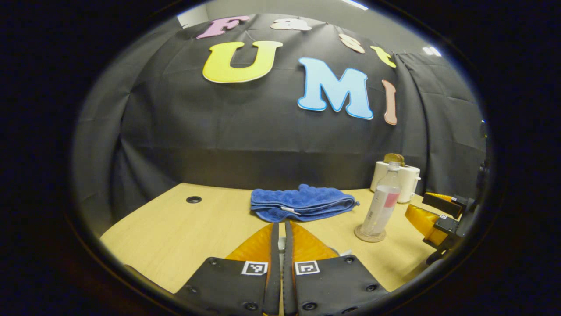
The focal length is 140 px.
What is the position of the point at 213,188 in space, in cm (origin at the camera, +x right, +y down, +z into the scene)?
(-27.9, 12.6, 52.8)

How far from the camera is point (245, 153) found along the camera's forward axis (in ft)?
1.678

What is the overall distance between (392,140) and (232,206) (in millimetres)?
814

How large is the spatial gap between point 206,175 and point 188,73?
1.677 feet

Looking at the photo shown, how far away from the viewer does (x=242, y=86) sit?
462 millimetres

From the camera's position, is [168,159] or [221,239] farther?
[168,159]

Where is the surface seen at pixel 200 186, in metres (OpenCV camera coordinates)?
(-0.347, 0.122, 0.524)

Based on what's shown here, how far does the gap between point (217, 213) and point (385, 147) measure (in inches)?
30.95

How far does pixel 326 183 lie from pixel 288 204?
0.268 meters

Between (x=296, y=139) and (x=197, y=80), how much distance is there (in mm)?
496

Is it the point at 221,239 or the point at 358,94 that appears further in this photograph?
the point at 358,94

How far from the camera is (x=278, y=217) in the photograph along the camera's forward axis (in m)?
0.353

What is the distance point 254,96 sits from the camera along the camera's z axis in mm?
479

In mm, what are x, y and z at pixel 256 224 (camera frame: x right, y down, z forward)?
(-64, 184, 330)

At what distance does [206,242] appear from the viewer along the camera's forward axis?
22.0 centimetres

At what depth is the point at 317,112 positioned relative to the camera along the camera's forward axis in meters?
0.513

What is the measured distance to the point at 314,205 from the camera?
0.378m

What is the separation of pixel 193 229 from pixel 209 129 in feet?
1.299

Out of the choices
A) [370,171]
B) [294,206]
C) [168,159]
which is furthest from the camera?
[370,171]

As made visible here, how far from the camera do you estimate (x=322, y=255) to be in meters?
0.075

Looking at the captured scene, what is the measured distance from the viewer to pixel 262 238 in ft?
0.334

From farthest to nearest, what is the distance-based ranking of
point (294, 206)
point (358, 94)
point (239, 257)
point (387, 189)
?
point (358, 94) > point (294, 206) > point (387, 189) > point (239, 257)
